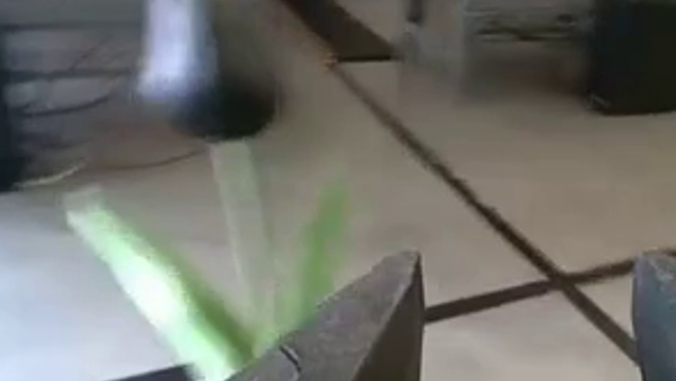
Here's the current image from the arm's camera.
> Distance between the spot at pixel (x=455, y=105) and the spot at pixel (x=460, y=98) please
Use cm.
Approximately 8.2 centimetres.
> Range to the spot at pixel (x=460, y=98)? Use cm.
361.7 centimetres.
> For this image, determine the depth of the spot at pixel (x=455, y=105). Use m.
It's 3.555 metres away.
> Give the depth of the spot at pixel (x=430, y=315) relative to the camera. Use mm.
2096 millimetres or so.
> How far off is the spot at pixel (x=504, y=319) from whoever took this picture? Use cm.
Somewhere near 208.1 centimetres.
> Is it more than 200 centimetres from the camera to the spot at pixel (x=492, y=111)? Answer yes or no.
yes
